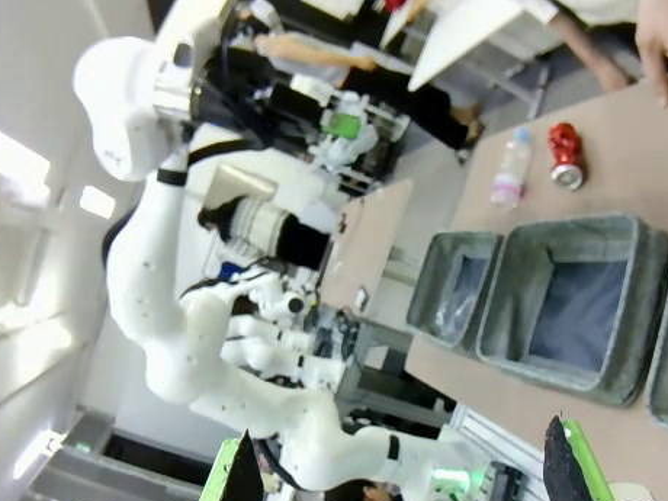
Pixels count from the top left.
From where the picture was taken, the surface at 456,176 is about 3.47 m away.
From the lens, the surface at 402,159 is about 4.79 m away.
Of the surface at 320,201 and the surface at 38,74, the one nearer the lens is the surface at 38,74.
Measured point to point, the surface at 270,355 and the surface at 402,159 are 3.18 m apart.
The distance of the surface at 481,494 from the surface at 320,201 is about 5.17 m.
The surface at 240,400 has a depth from the camera of 0.91 m.
The difference in camera distance, the surface at 270,355 minus the surface at 481,494, is 1.03 m.
The distance separating the surface at 456,176 and the surface at 38,74 is roughly 2.62 m.
